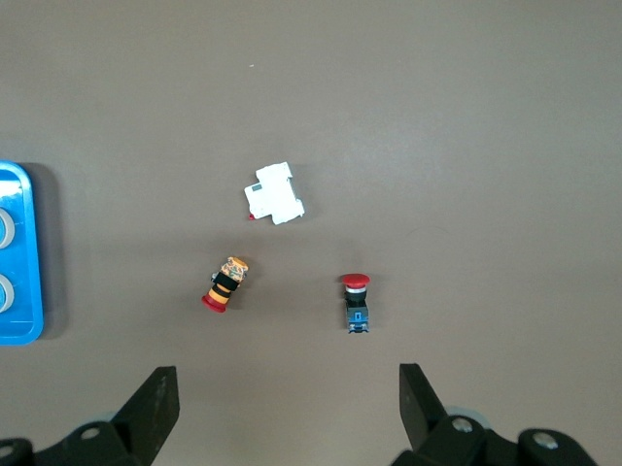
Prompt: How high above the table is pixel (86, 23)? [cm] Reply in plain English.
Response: Pixel (86, 23) is 0.0 centimeters above the table.

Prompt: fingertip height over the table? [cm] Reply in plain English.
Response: The tool tip's height over the table is 38.4 centimeters.

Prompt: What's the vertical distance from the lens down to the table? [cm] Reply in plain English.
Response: The lens's height over the table is 53.9 centimeters.

